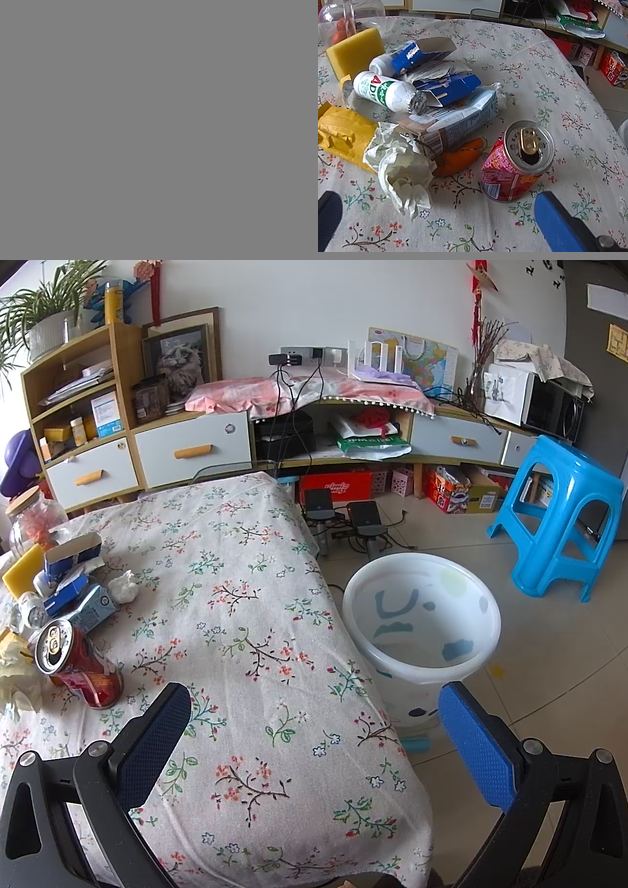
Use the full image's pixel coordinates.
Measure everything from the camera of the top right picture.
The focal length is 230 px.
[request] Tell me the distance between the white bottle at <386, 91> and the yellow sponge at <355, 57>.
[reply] Measured in 3D, the distance from the white bottle at <386, 91> to the yellow sponge at <355, 57> is 10.6cm.
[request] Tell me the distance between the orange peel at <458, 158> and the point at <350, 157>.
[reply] Measured in 3D, the distance from the orange peel at <458, 158> to the point at <350, 157> is 11.8cm.
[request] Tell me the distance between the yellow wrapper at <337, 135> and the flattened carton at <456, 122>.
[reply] Measured in 3D, the distance from the yellow wrapper at <337, 135> to the flattened carton at <456, 122> is 13.6cm.
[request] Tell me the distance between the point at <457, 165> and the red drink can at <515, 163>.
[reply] Measured in 3D, the distance from the point at <457, 165> to the red drink can at <515, 163> is 8.2cm.
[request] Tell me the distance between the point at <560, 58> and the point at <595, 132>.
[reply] Measured in 3D, the distance from the point at <560, 58> to the point at <595, 132> is 21.3cm.
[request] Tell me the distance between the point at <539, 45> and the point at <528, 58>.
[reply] Measured in 3D, the distance from the point at <539, 45> to the point at <528, 58> is 8.3cm.
